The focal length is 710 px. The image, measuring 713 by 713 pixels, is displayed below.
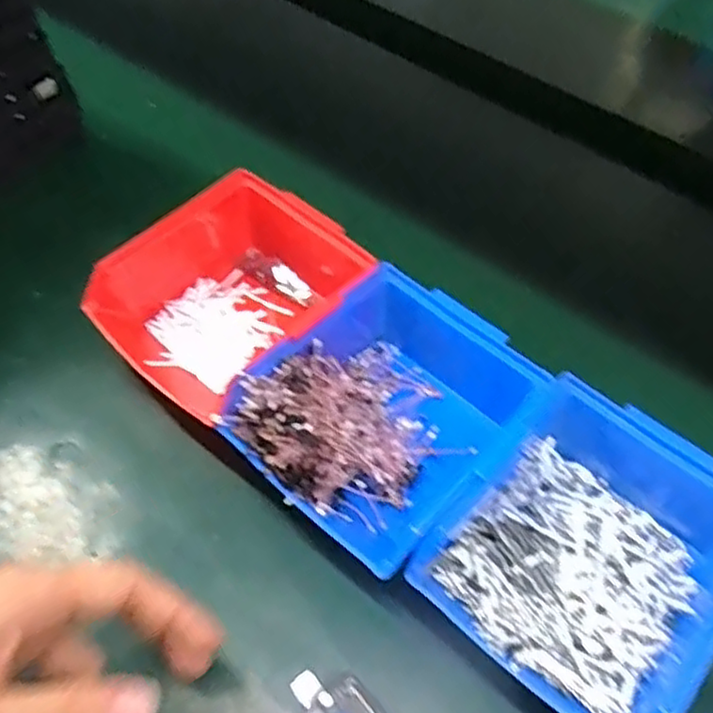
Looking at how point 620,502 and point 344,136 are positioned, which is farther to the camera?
point 344,136

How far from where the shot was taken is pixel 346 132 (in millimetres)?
752

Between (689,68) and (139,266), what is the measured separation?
0.915 meters

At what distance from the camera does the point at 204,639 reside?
30.4 cm

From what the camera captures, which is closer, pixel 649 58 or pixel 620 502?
pixel 620 502

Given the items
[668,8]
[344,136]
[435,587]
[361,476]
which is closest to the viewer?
[435,587]

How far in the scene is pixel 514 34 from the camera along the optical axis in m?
1.027

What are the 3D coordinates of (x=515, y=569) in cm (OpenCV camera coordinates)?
(7.9, 10.5, 34.8)

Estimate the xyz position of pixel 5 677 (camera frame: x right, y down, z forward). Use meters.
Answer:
(-0.125, 0.114, 0.251)

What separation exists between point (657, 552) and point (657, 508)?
0.029 metres

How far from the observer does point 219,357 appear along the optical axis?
0.438 metres

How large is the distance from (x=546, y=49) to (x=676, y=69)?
0.610ft

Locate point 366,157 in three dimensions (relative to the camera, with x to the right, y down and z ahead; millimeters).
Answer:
(11, -214, 759)

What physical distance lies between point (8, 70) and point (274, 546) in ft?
1.186

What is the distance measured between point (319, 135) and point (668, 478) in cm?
52.5

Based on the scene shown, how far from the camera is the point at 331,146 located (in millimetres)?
765

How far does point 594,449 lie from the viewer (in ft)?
1.325

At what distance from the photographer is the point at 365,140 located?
2.465ft

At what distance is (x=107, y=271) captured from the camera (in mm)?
407

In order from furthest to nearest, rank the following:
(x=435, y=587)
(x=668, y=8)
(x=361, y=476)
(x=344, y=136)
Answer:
(x=668, y=8), (x=344, y=136), (x=361, y=476), (x=435, y=587)

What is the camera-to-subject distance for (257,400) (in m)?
0.363

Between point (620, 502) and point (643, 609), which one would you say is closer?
point (643, 609)

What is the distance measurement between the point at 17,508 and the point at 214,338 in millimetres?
147
